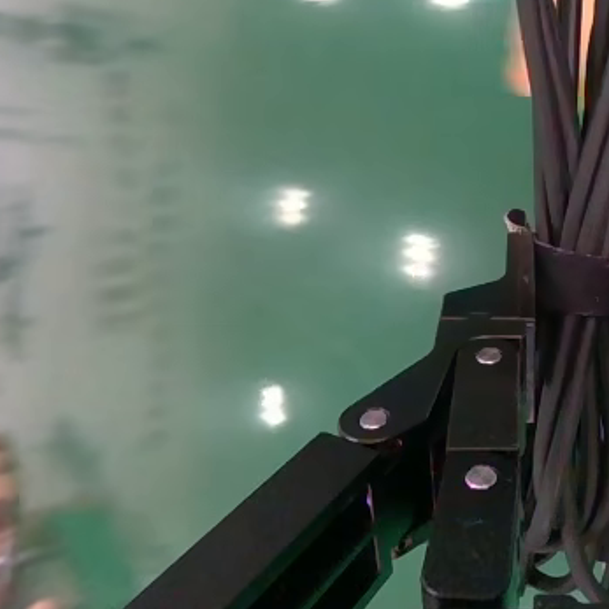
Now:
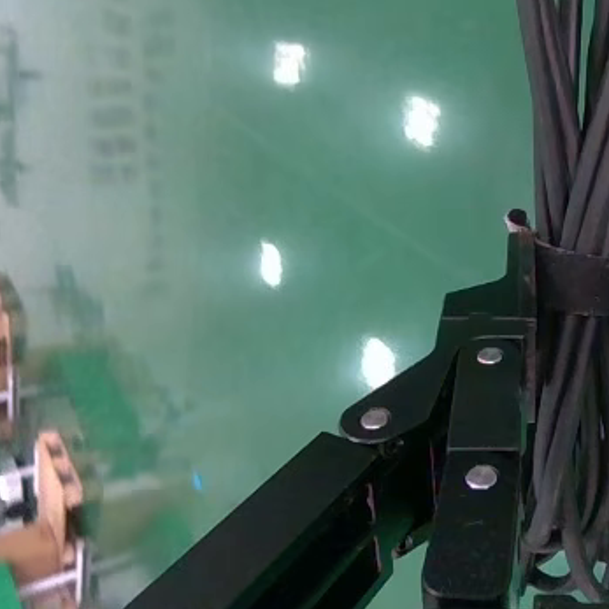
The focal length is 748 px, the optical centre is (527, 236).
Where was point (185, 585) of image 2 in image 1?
on the gripper
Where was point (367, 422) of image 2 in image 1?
on the gripper
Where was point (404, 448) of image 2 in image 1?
on the gripper
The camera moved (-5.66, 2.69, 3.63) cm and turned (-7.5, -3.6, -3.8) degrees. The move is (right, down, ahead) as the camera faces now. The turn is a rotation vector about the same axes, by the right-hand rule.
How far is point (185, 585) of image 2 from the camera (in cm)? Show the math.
In image 1: it moves with the camera, so can't triangulate
Estimated depth ≈ 7.9 cm
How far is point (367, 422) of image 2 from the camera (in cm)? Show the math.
In image 1: it moves with the camera, so can't triangulate
Estimated depth ≈ 10.6 cm
